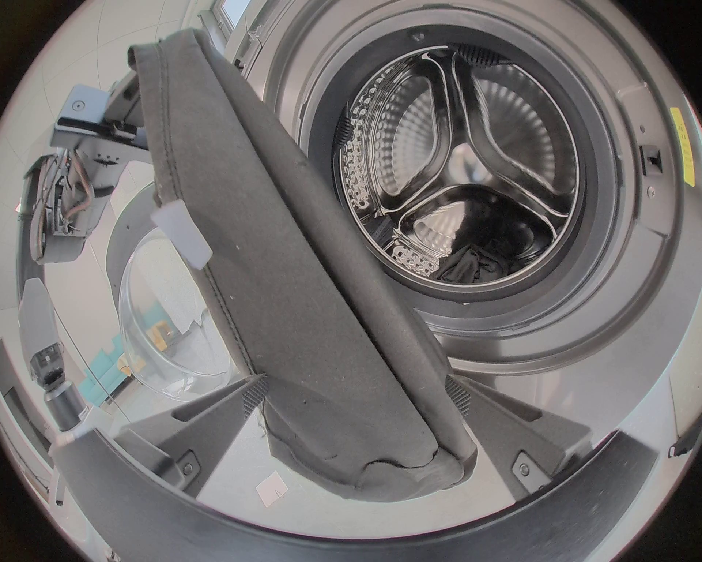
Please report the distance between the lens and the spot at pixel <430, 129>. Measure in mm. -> The camera is 313 millimeters from the spot at pixel <430, 129>.
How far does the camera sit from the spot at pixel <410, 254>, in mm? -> Maybe 476 millimeters.
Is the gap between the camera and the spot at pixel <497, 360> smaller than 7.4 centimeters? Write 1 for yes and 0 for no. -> 0
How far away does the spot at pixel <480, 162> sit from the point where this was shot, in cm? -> It's roughly 28.0 centimeters from the lens.
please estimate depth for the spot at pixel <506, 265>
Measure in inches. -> I'd estimate 11.9 inches.
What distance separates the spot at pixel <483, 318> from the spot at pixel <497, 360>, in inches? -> Approximately 2.5 inches.
